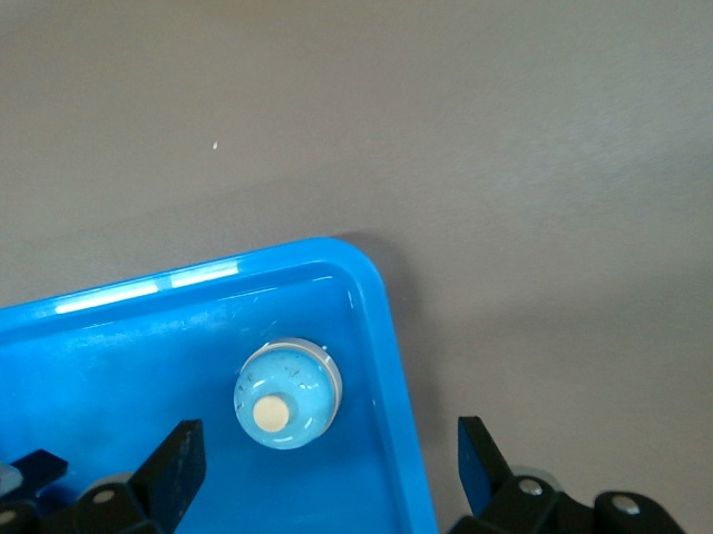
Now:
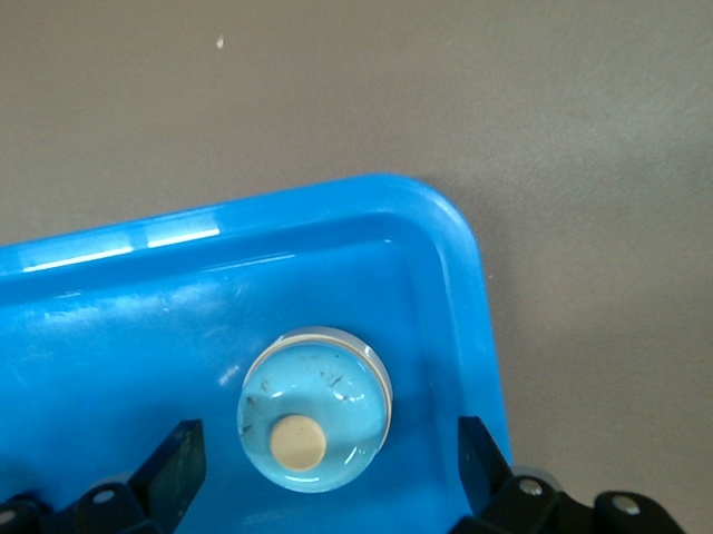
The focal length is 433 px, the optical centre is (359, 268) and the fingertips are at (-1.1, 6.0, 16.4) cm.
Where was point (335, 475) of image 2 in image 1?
[298, 436]
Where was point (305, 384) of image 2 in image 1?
[276, 375]
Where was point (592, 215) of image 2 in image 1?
[470, 252]
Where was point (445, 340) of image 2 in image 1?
[369, 347]
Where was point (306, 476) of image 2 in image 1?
[278, 437]
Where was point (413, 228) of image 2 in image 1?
[345, 272]
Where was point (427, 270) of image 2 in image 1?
[358, 298]
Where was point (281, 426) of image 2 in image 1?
[260, 404]
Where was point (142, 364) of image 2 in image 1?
[169, 367]
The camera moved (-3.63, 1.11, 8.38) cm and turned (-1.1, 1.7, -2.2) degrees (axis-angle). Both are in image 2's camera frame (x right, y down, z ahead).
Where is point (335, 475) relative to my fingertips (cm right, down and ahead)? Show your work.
Same point in image 1: (298, 436)
Lens distortion: small
With the camera's turn undone = (298, 436) rotated by (1.1, -1.7, 2.2) degrees = (279, 425)
Disparity in x = 279 - 335 = -56 px
Pixels from centre = 279 - 359 = -80 px
Depth = (focal length * move right - pixels from centre * move ahead) / disparity = (433 * (-3.63) - (-80) * 8.38) / (-56) = (-1571.79 - (-670.4)) / (-56) = -901.39 / (-56) = 16.1 cm
Right of the camera = (x - centre x) * depth / focal length = (335 - 359) * 16.1 / 433 = -0.9 cm
Down from the camera = (y - centre y) * depth / focal length = (475 - 268) * 16.1 / 433 = 7.7 cm
Offset = (right, down, depth) - fingertips = (-0.9, 7.7, 16.1) - (-1.1, 6.0, 16.4) = (0.2, 1.7, -0.3) cm
Would closing now pinch that exact spot? maybe
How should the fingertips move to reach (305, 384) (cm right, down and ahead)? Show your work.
Same point in image 1: (276, 375)
Lens distortion: small
With the camera's turn undone = (276, 375) rotated by (1.1, -1.7, 2.2) degrees = (259, 363)
Disparity in x = 259 - 305 = -46 px
Pixels from centre = 259 - 359 = -100 px
Depth = (focal length * move right - pixels from centre * move ahead) / disparity = (433 * (-3.63) - (-100) * 8.38) / (-46) = (-1571.79 - (-838)) / (-46) = -733.79 / (-46) = 16.0 cm
Right of the camera = (x - centre x) * depth / focal length = (305 - 359) * 16.0 / 433 = -2.0 cm
Down from the camera = (y - centre y) * depth / focal length = (384 - 268) * 16.0 / 433 = 4.3 cm
Offset = (right, down, depth) - fingertips = (-2.0, 4.3, 16.0) - (-1.1, 6.0, 16.4) = (-0.9, -1.7, -0.4) cm
Would closing now pinch that exact spot? maybe
